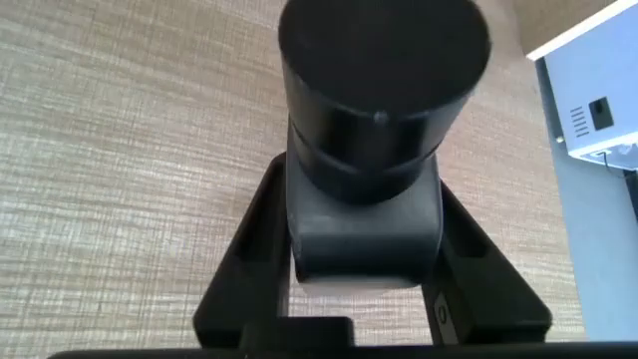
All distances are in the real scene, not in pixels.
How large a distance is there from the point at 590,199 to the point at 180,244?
1.881 metres

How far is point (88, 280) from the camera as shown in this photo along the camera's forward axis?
123 mm

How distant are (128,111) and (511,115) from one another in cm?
28.9

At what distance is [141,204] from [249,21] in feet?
0.386

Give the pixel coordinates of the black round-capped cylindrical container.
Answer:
(385, 90)

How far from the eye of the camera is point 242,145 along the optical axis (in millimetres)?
164

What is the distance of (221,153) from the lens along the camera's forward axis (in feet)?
0.518

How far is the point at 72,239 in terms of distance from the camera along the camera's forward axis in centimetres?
12.4

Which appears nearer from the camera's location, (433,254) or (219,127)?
(433,254)

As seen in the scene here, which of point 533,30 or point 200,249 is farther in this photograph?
point 533,30

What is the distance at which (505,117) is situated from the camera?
0.897 feet

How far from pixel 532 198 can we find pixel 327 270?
0.249m

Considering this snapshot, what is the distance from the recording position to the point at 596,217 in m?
1.457

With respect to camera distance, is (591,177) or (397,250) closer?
(397,250)

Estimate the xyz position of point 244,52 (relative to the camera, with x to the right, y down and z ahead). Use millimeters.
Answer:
(-39, -69, 178)

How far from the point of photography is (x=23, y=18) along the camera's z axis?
137 millimetres

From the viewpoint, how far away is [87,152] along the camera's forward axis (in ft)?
0.438

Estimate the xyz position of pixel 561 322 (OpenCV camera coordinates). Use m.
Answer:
(0.185, 0.109, 0.238)
